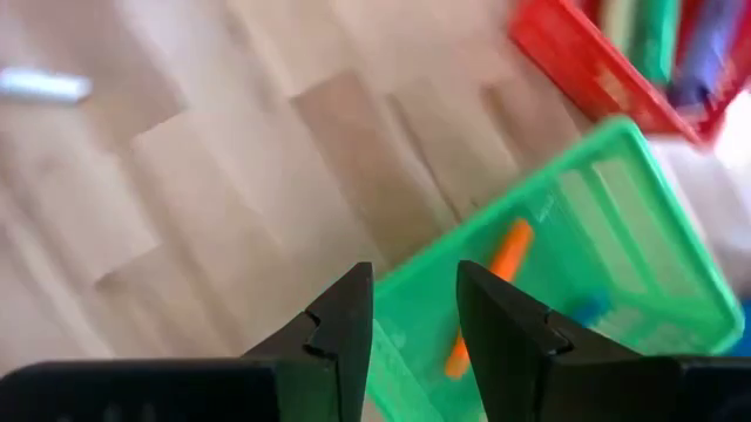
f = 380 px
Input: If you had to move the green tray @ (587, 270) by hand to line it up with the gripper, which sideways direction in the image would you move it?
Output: Left
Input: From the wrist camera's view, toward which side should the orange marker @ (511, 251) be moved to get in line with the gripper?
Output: Left
